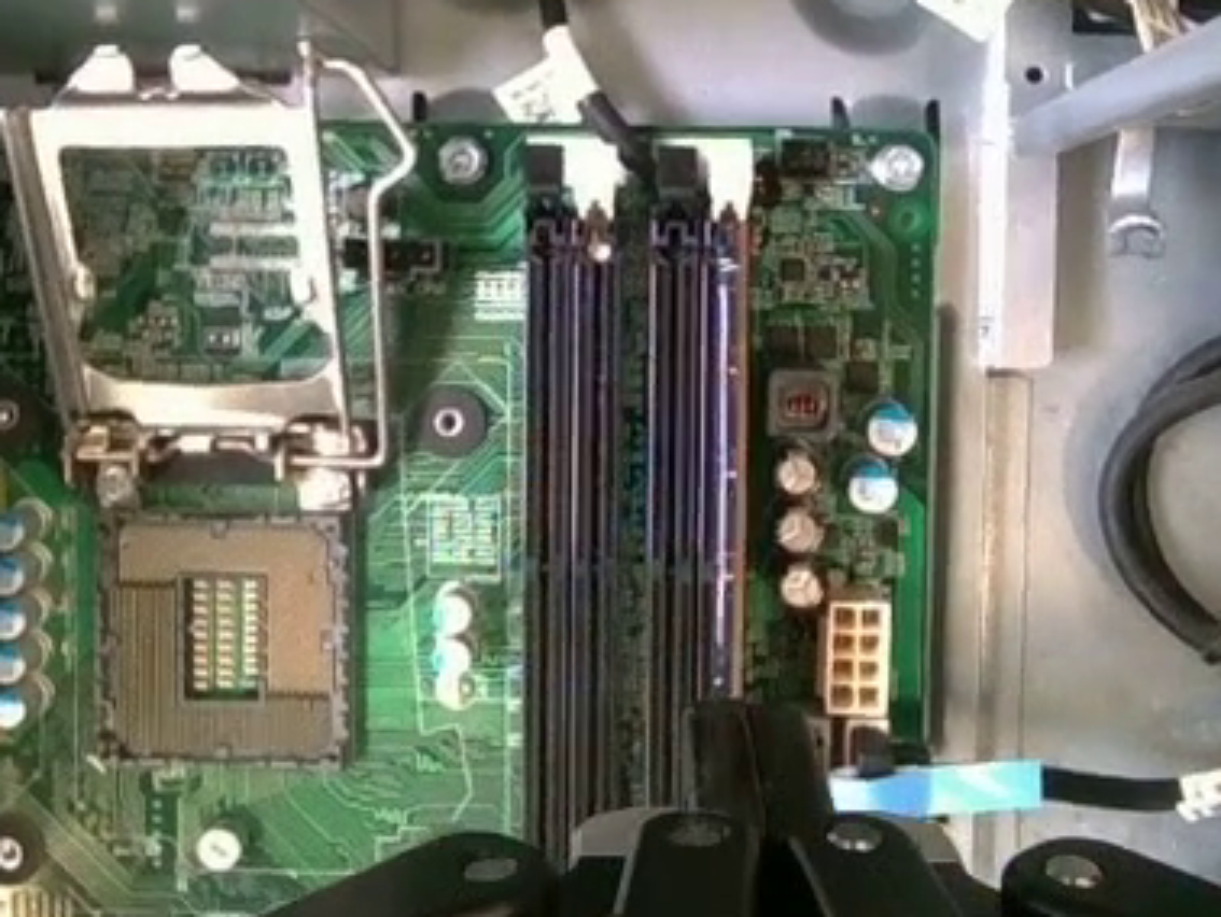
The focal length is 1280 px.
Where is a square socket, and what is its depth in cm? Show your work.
Location: (224, 644)
Opposite edges: (227, 521), (227, 760)
Span in pixels = 760 - 521 = 239 px
Physical span ~ 4.1 cm
Depth = focal length * physical span / span in pixels = 1280 * 4.1 / 239 = 22.0 cm
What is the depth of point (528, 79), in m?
0.219
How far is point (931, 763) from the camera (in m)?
0.205
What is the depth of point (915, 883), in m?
0.107
